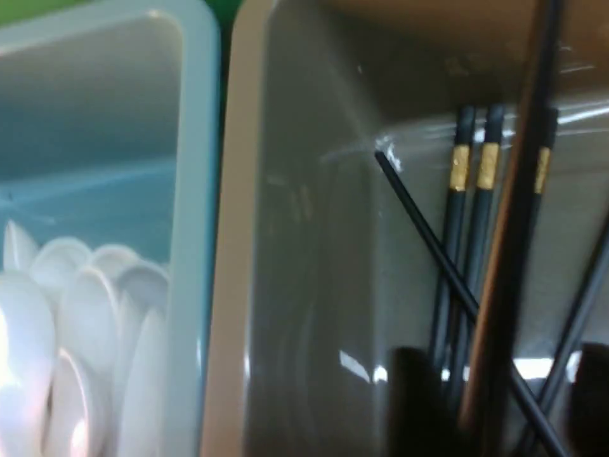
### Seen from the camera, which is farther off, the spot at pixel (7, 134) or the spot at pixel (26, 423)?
spot at pixel (7, 134)

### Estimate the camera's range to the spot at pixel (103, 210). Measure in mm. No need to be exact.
318

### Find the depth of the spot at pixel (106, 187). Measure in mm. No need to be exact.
321

